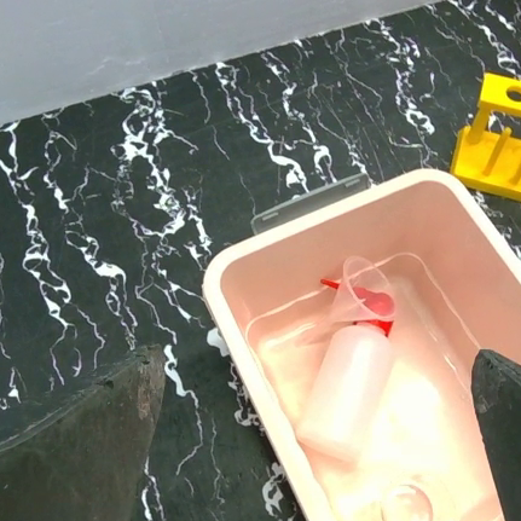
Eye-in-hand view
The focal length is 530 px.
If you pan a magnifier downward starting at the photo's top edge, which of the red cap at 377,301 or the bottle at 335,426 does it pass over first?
the red cap
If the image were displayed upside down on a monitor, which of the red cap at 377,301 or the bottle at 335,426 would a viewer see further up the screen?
the bottle
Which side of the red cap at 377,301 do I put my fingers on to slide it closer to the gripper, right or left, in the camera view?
right
